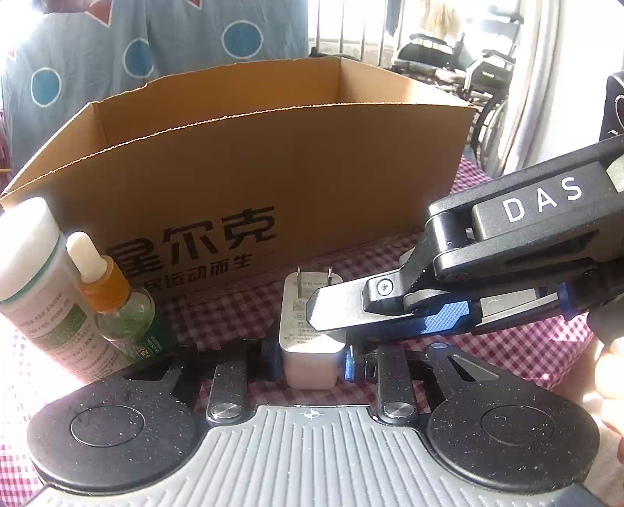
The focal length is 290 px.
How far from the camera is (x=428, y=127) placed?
0.155 metres

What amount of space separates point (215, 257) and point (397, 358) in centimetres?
11.7

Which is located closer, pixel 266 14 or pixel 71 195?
pixel 71 195

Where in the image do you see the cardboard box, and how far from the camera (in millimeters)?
(273, 164), 136 millimeters

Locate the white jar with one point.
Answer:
[35, 273]

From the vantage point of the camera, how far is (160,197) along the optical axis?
122mm

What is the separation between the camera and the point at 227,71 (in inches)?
9.92

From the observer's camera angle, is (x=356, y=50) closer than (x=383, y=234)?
No

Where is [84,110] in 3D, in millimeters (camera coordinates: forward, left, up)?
(182, 210, 135)

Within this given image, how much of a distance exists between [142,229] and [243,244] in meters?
0.058

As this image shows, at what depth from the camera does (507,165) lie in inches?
34.87

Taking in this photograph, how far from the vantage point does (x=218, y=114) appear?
0.280 m

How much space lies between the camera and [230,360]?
0.286 ft

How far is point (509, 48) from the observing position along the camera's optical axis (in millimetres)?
842

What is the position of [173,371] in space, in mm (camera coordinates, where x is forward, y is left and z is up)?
(76, 42, -34)

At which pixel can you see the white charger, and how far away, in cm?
[308, 351], 10.3 cm

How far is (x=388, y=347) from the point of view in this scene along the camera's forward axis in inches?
3.71

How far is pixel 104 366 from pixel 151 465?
0.342ft

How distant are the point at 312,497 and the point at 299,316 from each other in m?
0.078

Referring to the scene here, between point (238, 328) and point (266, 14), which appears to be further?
point (266, 14)
